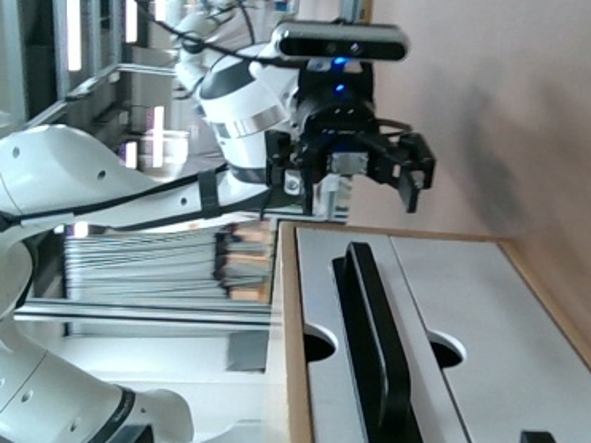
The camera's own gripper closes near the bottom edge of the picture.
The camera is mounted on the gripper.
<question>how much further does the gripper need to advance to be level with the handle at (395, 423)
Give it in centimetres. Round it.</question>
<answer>13</answer>
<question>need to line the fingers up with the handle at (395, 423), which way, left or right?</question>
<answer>right</answer>
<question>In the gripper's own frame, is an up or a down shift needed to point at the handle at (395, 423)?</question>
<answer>down</answer>
